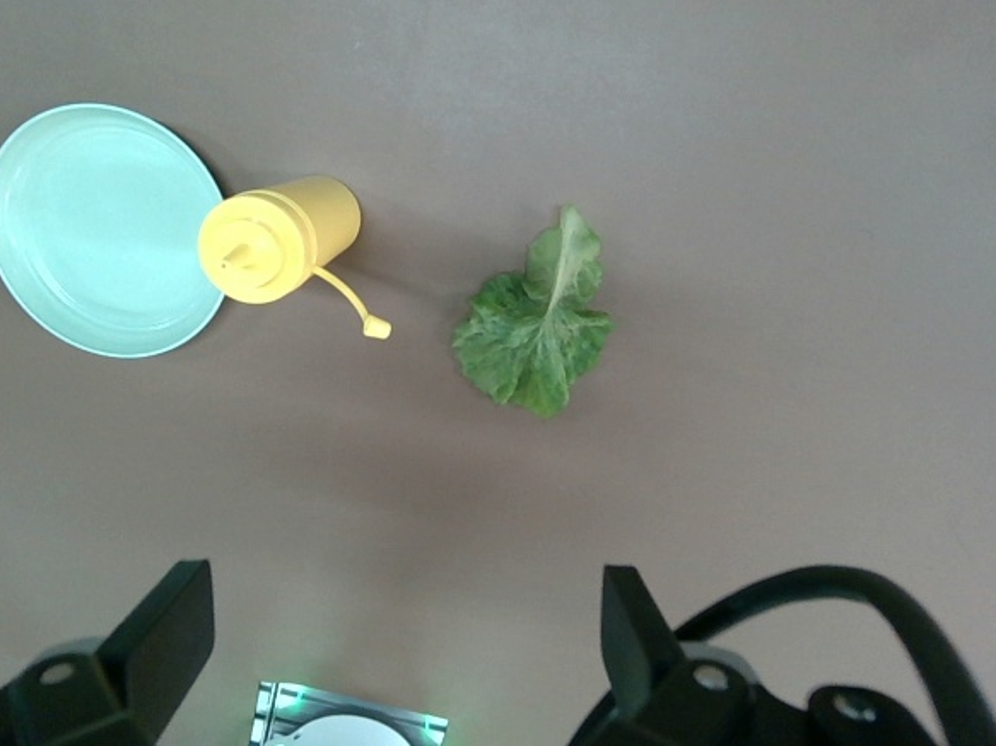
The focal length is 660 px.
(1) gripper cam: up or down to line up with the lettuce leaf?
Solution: up
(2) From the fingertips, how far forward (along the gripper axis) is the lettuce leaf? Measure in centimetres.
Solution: approx. 36.8 cm
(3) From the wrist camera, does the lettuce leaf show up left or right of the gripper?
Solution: right
